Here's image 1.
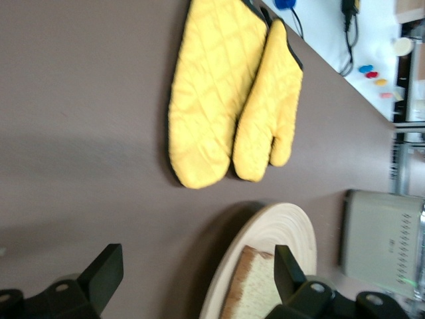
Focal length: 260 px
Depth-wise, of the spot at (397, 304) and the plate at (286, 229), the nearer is the spot at (397, 304).
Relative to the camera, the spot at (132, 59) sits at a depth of 23.1 centimeters.
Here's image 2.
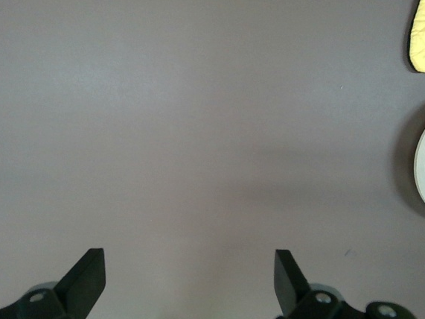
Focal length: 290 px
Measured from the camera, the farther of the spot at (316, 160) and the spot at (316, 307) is the spot at (316, 160).
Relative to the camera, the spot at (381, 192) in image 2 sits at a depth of 65.5 centimeters.
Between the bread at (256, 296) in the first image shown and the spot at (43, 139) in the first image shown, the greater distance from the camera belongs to the bread at (256, 296) in the first image shown.
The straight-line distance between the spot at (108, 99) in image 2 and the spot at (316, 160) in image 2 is 46.9 centimeters.
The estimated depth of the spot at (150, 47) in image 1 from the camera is 24.3 centimeters.
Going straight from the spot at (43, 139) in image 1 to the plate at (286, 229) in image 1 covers 33.4 centimeters.
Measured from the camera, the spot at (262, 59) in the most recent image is 59.7 centimeters away.
